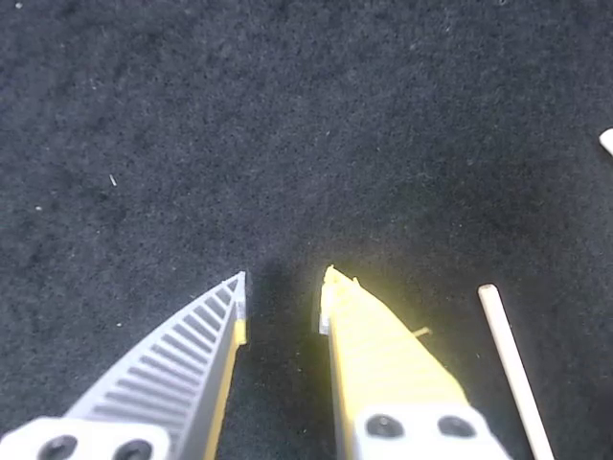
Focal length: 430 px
**what is distance of the black cloth located at x=288, y=115 to the camera**
The scene depth at the black cloth located at x=288, y=115 is 13.3 centimeters.

**How far away from the viewer does the spot at x=164, y=129 sit?**
The image puts the spot at x=164, y=129 at a depth of 12.9 centimeters.

**Is the spot at x=239, y=446 nearer than 6 centimeters to the camera or not? True or false?**
false

**Which of the spot at x=484, y=66 and the spot at x=190, y=320 is the camera farther from?**
Depth comparison of the spot at x=484, y=66 and the spot at x=190, y=320: the farther is the spot at x=484, y=66.

